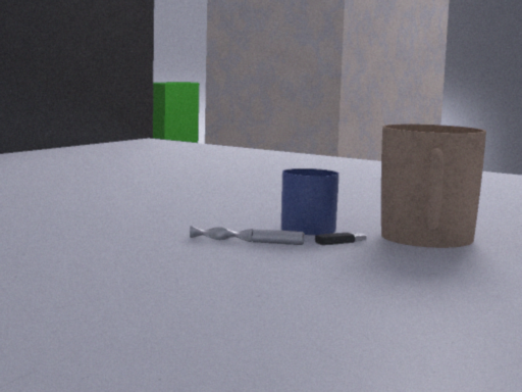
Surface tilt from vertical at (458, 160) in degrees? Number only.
1
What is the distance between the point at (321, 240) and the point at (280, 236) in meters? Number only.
0.034
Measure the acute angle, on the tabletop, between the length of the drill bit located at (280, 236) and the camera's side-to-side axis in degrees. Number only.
8
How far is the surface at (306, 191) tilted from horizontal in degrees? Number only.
89
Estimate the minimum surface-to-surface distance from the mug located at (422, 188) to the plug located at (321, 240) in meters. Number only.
0.021
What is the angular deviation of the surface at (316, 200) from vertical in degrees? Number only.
1
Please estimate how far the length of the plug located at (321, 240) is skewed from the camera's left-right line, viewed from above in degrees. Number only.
28
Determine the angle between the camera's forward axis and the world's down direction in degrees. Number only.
81
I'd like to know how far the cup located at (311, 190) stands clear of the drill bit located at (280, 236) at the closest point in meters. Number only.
0.035
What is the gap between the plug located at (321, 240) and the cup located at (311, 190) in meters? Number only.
0.024
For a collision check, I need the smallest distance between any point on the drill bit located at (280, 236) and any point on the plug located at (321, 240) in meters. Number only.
0.010
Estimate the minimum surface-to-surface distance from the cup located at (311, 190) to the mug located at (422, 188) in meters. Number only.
0.036
